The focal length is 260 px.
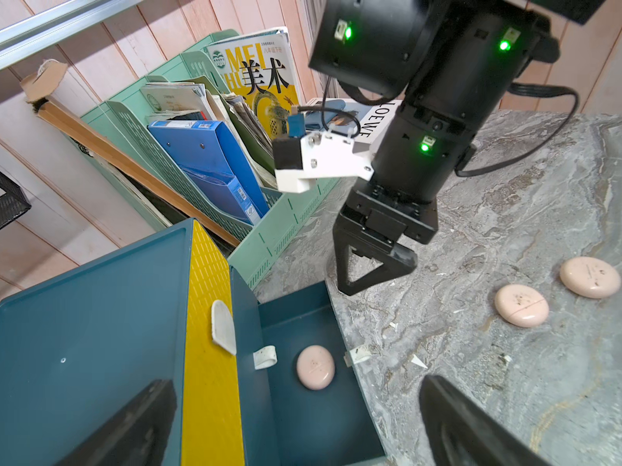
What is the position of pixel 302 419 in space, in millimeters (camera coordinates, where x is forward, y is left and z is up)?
(295, 10, -200)

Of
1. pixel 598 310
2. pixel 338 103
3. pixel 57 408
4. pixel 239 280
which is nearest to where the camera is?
pixel 57 408

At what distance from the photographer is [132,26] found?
42.5 cm

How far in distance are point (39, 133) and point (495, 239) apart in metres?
0.686

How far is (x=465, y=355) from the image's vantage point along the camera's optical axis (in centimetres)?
31.0

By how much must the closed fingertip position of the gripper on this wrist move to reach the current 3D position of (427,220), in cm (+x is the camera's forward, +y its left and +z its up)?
(8.5, -8.3, 6.0)

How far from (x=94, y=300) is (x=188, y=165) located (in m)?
0.263

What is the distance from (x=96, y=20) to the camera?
35.5 centimetres

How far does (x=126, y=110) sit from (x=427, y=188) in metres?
0.430

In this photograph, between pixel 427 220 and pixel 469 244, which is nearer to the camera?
pixel 427 220

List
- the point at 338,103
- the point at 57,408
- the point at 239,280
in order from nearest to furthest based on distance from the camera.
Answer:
1. the point at 57,408
2. the point at 239,280
3. the point at 338,103

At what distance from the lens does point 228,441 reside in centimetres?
15.7

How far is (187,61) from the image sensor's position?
481 millimetres

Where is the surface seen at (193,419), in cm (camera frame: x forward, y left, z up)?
(13.4, 6.3, -9.3)

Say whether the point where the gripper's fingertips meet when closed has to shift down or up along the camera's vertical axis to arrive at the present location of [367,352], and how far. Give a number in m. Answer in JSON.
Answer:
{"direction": "down", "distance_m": 0.075}

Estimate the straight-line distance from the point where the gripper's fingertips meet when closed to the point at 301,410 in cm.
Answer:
25.1

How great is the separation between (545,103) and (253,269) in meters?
0.645

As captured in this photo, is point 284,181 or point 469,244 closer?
point 284,181

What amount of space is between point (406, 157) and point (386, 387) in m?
0.254

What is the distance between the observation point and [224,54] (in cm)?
48.1

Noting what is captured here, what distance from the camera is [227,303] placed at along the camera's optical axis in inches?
9.18

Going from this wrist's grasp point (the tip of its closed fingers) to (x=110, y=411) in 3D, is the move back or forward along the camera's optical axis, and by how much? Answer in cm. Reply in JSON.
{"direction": "forward", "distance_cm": 4.5}

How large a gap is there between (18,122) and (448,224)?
0.652 m

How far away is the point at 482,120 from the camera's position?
0.518ft

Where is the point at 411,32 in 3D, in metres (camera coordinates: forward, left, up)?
(0.129, -0.048, 0.089)

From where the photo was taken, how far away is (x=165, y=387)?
8.7 cm
